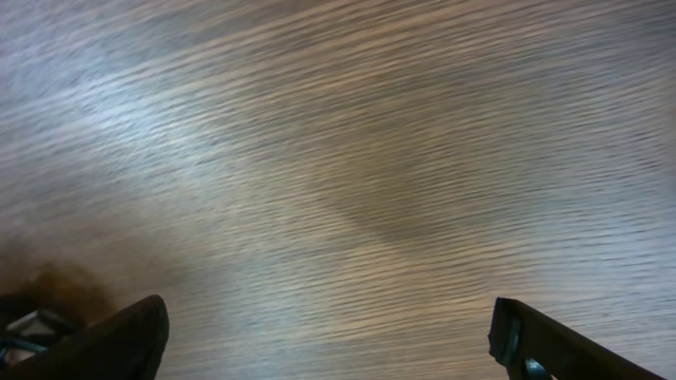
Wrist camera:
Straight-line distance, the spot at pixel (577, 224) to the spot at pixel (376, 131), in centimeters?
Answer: 9.6 cm
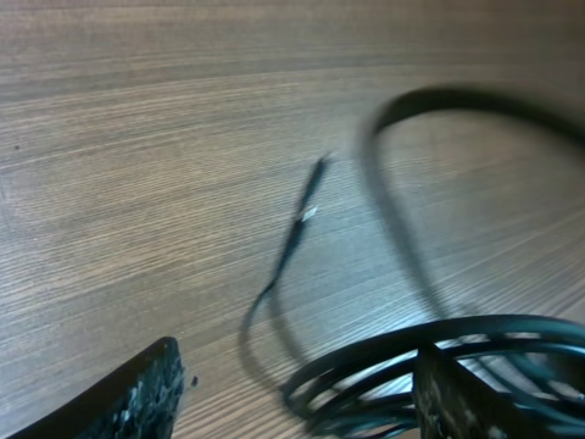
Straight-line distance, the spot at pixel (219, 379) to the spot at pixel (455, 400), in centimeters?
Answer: 32.7 cm
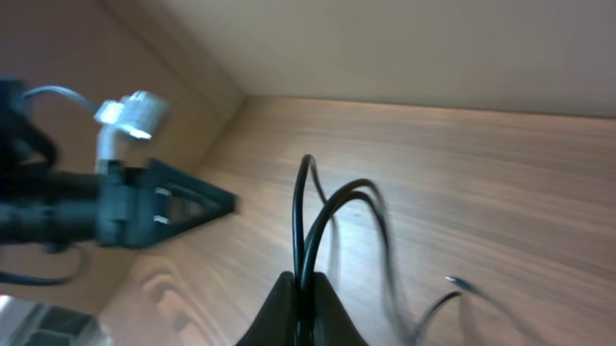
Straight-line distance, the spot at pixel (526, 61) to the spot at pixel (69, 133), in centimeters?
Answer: 92.6 cm
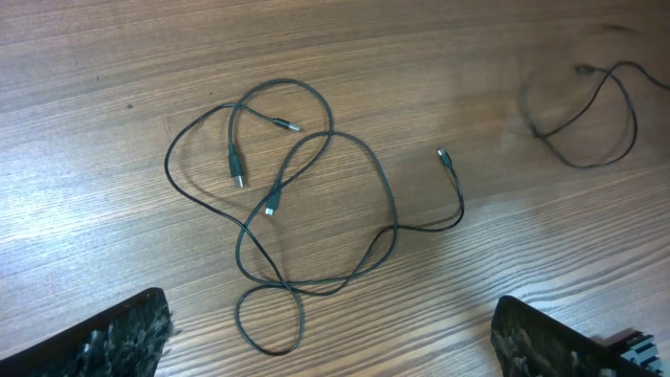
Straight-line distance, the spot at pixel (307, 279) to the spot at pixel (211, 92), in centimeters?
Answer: 24.3 cm
